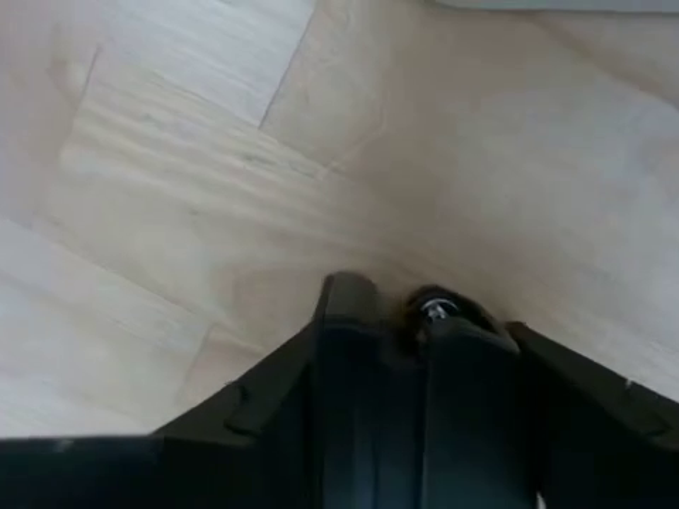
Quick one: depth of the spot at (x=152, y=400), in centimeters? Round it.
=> About 13 centimeters.
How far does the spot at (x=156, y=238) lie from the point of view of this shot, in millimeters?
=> About 118 millimeters.
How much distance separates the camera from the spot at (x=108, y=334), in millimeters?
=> About 125 millimeters.
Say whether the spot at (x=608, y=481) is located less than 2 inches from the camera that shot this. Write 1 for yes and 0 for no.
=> 0
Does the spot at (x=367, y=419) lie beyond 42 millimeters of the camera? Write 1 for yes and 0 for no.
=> 1
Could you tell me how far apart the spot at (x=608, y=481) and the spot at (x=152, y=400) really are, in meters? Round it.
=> About 0.11 meters.
